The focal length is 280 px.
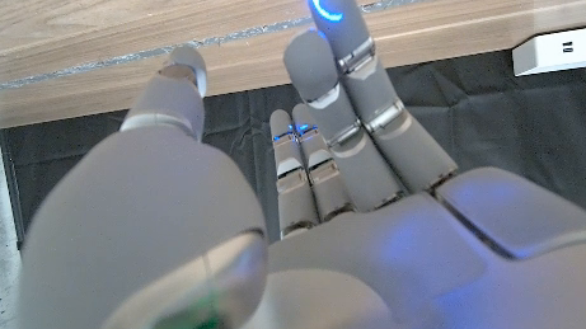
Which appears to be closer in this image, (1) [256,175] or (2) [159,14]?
(2) [159,14]

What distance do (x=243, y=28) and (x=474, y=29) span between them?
29.9cm

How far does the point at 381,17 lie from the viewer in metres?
0.294

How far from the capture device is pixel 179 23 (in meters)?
0.274

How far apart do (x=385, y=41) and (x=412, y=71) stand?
15.7 centimetres

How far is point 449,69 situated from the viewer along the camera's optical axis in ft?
1.570

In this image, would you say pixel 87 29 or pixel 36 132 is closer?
pixel 87 29

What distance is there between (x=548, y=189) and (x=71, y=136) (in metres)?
1.068

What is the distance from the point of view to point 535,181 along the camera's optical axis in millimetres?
457

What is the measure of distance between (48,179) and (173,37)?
0.775 metres

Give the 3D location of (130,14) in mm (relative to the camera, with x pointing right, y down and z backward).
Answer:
(-144, -123, -250)

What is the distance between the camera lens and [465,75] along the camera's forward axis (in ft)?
1.549

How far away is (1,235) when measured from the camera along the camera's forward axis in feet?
2.819

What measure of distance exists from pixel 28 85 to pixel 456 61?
0.686 metres

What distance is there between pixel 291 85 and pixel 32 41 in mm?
385

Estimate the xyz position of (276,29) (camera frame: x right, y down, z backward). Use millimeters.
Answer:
(-18, -137, -306)

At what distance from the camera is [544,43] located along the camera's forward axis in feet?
1.259

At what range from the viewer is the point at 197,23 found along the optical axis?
277mm

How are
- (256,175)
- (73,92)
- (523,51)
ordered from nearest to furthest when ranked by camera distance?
(523,51) < (73,92) < (256,175)

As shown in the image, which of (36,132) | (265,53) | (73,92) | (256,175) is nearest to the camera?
(265,53)

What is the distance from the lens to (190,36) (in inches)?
12.02

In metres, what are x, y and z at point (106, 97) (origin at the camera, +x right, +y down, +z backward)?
(-0.349, -0.118, -0.540)
